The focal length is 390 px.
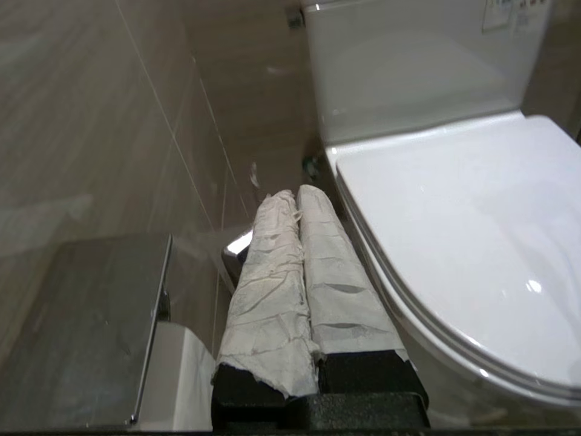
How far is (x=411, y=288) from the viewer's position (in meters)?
0.534

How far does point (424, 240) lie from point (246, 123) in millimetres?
734

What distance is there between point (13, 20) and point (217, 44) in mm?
691

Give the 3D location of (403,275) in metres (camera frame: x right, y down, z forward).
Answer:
(0.151, 0.077, 0.545)

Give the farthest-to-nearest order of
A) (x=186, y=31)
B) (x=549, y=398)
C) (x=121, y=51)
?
(x=186, y=31) > (x=121, y=51) > (x=549, y=398)

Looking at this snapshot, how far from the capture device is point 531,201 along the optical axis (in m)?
0.608

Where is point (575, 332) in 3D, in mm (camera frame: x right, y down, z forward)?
(331, 134, 483)

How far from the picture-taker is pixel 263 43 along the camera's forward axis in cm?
101.1

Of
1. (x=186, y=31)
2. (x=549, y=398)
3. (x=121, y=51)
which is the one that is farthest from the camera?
(x=186, y=31)

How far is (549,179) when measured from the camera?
2.087 feet

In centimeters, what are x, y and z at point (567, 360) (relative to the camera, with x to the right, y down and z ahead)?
(31.0, 16.0, 46.4)

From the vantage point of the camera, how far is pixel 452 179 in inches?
25.60

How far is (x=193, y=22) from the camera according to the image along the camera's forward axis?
0.985 meters

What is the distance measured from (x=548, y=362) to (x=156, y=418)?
0.428 meters

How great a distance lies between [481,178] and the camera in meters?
0.646

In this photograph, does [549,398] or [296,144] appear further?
[296,144]

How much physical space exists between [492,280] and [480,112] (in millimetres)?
385

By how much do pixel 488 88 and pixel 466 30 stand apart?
0.390ft

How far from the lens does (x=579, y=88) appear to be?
3.705ft

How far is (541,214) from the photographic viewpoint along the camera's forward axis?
59.2 cm

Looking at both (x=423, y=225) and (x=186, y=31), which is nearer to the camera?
(x=423, y=225)

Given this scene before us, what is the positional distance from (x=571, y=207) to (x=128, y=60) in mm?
726

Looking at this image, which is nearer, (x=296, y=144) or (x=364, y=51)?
(x=364, y=51)
